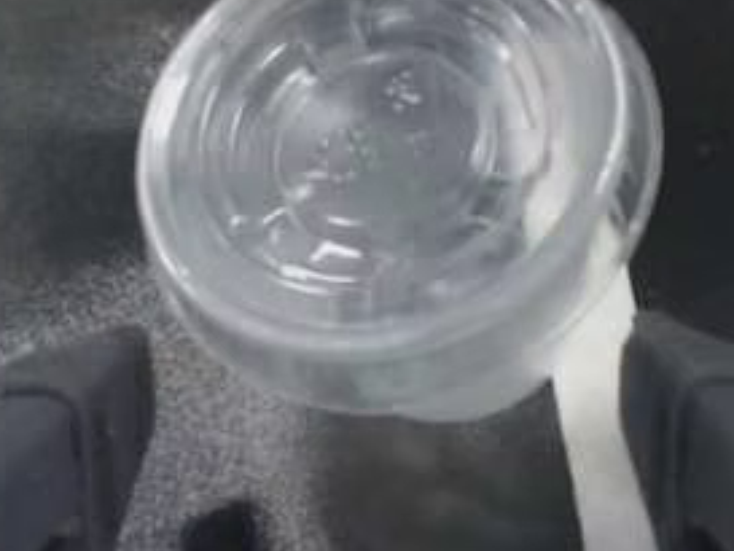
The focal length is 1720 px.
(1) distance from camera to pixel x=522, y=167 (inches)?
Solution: 6
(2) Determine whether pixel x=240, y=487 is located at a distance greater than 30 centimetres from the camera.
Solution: no
